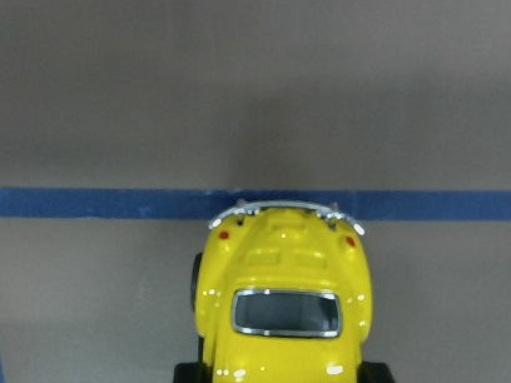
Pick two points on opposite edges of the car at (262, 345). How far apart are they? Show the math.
Real size ≈ 3.9 cm
Edge pixels: (201, 345), (361, 345)
Apparent size = 361 - 201 = 160 px
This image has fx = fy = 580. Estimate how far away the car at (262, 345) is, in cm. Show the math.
Depth = focal length * real size / apparent size = 580 * 3.9 / 160 = 14.1 cm
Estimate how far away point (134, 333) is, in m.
0.197
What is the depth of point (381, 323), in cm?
19.3
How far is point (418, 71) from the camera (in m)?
0.164
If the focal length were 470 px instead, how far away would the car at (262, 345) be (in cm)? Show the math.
Depth = focal length * real size / apparent size = 470 * 3.9 / 160 = 11.5 cm
